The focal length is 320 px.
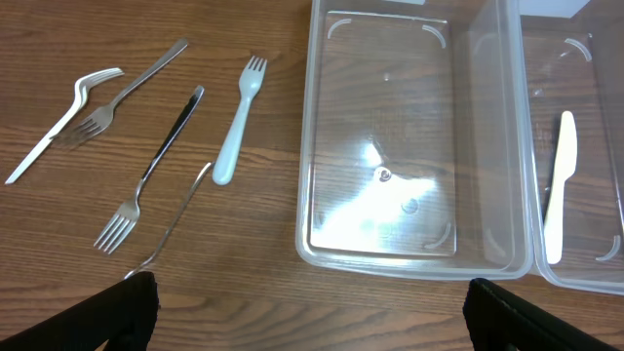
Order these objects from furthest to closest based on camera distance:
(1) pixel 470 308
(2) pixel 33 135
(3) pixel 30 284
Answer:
(2) pixel 33 135 → (3) pixel 30 284 → (1) pixel 470 308

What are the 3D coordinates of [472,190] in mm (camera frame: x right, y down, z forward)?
(178, 16, 354)

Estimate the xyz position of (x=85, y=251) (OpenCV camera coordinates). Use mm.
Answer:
(-236, 77, 324)

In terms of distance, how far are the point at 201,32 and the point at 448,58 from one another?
0.306 meters

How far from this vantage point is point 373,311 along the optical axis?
1.055ft

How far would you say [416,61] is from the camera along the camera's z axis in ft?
1.271

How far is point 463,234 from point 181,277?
30.1 cm

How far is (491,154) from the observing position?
0.309m

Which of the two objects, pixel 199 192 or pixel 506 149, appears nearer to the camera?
pixel 506 149

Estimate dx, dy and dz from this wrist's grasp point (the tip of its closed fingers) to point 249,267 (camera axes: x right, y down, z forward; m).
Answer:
(-0.066, 0.060, 0.231)

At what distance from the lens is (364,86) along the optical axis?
378 mm

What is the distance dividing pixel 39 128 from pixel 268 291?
1.028 ft

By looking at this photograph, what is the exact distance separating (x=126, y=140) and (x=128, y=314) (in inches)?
12.77

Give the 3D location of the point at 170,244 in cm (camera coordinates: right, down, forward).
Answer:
(-14.9, 7.0, 32.9)

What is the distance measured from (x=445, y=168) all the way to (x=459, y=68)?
13.0 cm

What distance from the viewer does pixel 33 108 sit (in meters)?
0.356

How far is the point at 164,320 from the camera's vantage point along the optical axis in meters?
0.312

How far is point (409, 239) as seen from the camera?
1.114 ft

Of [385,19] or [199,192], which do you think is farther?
[385,19]

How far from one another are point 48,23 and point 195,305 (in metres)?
0.380

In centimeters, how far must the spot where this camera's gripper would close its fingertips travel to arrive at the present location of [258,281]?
24.6

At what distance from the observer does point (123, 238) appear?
32.8 centimetres

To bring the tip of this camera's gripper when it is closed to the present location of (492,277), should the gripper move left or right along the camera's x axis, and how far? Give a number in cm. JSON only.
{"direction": "right", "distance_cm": 13.7}

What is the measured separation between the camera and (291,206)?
0.342 meters

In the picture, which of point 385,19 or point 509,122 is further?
point 385,19

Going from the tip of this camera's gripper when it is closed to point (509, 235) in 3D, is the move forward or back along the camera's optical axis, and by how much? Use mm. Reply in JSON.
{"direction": "forward", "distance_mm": 167}

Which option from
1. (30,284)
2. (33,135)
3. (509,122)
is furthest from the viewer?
(33,135)
